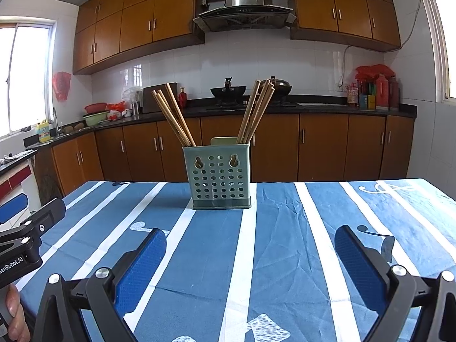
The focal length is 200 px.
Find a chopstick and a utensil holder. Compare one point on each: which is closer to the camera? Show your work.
Chopstick: pixel (250, 108), depth ≈ 34.8 cm
Utensil holder: pixel (217, 168), depth ≈ 40.5 cm
Compare the depths: 34.8 < 40.5
Closer: chopstick
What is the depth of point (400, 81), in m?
1.538
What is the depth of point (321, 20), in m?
1.367
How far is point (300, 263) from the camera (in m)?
0.281
